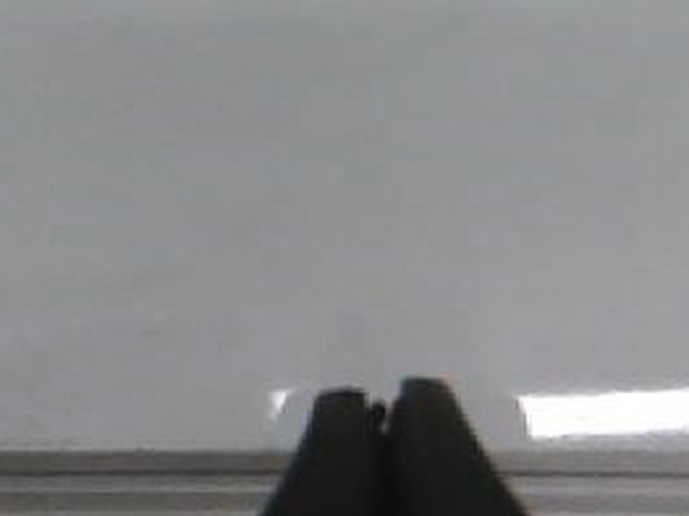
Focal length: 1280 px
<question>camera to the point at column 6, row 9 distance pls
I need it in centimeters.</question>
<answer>17.3 cm</answer>
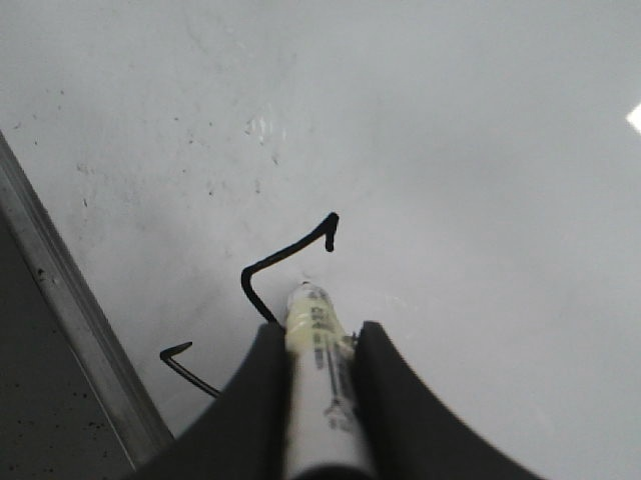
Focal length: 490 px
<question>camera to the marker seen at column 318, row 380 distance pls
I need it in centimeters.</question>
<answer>9.5 cm</answer>
